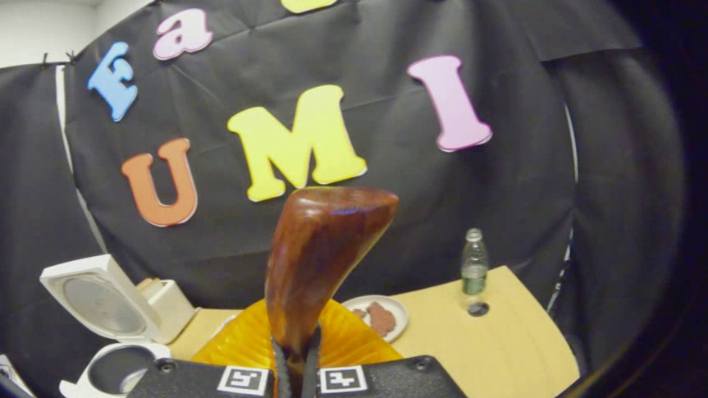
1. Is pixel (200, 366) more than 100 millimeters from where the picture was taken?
nope
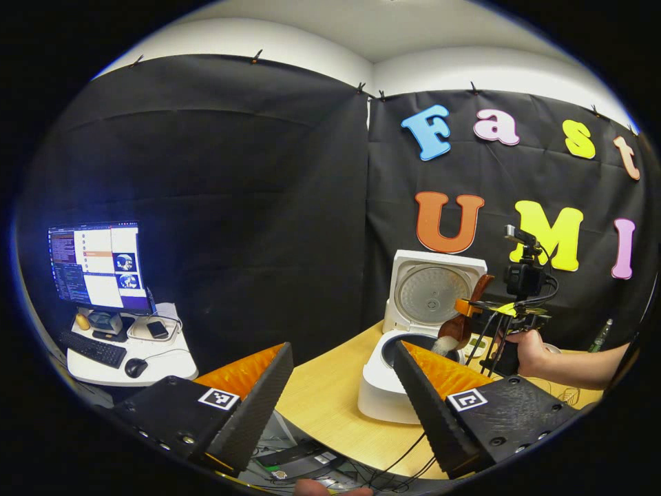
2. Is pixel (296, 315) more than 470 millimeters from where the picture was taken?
yep
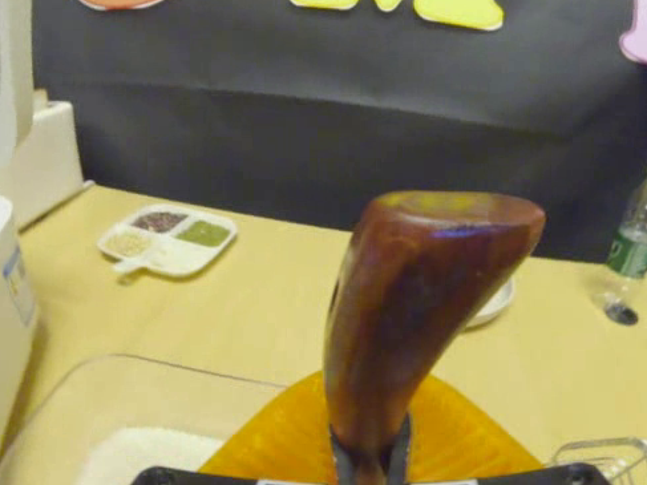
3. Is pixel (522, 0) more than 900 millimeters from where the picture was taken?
nope
